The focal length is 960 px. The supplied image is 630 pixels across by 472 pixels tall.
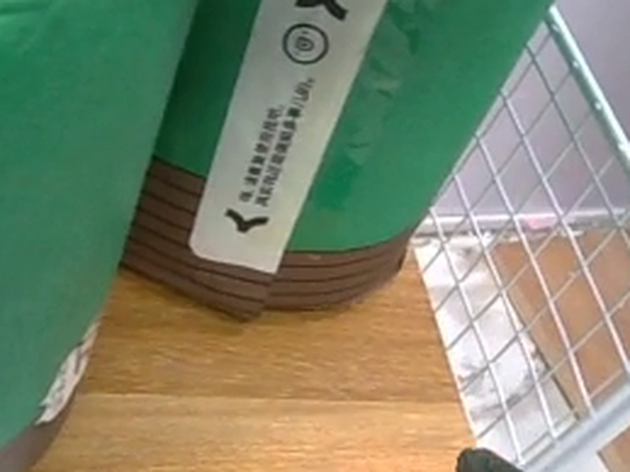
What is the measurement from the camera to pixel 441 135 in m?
0.202

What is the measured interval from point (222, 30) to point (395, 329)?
0.096 metres

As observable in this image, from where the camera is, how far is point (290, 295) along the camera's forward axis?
0.223m

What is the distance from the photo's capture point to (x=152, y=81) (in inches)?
4.81

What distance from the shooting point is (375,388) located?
0.225 metres

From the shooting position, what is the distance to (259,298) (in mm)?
217

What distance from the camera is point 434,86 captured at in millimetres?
188

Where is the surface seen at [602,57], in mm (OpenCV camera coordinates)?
(176, -108, 617)

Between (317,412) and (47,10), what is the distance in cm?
13.7

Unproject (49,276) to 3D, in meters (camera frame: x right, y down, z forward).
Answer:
(-0.036, 0.005, 0.127)

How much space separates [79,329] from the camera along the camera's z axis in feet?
0.498

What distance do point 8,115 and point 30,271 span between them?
29mm

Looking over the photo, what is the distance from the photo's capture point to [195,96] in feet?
0.599

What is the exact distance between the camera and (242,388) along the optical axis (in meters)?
0.211

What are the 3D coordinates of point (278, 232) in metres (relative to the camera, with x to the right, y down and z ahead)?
(-0.008, 0.000, 0.206)

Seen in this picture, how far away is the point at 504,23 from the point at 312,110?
39 mm
